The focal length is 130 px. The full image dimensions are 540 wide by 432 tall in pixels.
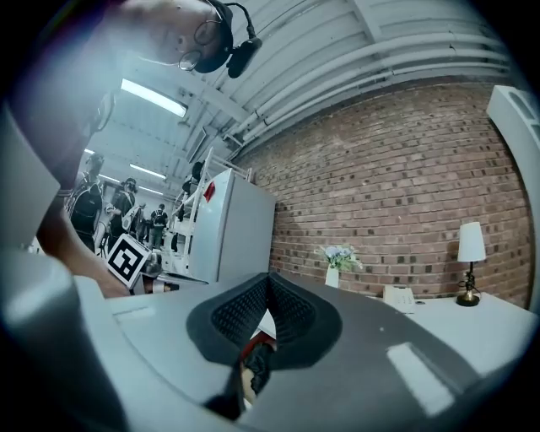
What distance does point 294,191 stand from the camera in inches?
47.54

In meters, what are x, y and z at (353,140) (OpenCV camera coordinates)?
(0.696, -0.614, 0.876)

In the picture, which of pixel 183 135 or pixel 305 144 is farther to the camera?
pixel 183 135

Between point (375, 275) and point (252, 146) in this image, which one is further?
point (252, 146)

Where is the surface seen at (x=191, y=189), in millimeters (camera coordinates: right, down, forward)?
(-1251, -375, 1784)

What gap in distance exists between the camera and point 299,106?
118.9cm

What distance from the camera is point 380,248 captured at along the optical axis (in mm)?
623

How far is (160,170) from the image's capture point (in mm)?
3630

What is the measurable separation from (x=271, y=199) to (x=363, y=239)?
82.1cm

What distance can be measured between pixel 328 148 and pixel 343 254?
0.937 m

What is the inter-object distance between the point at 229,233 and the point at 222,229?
0.056 metres

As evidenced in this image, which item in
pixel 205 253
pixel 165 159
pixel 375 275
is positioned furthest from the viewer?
pixel 165 159

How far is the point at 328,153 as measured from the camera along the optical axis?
1.029m

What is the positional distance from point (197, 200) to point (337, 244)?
1287 millimetres

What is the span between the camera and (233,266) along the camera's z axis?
2.725 feet

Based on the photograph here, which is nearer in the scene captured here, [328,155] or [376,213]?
[376,213]

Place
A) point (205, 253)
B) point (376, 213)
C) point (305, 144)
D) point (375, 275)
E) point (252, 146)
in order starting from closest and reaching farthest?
point (375, 275) → point (376, 213) → point (205, 253) → point (305, 144) → point (252, 146)

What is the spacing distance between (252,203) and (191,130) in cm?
236.7

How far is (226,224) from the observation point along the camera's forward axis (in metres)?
0.821

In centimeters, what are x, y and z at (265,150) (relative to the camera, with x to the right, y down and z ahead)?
(-8.5, -91.2, 173.8)

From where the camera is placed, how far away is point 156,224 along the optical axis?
2.862 meters

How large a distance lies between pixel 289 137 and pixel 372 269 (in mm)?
1583

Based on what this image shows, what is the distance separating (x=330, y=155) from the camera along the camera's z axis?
1.011 meters
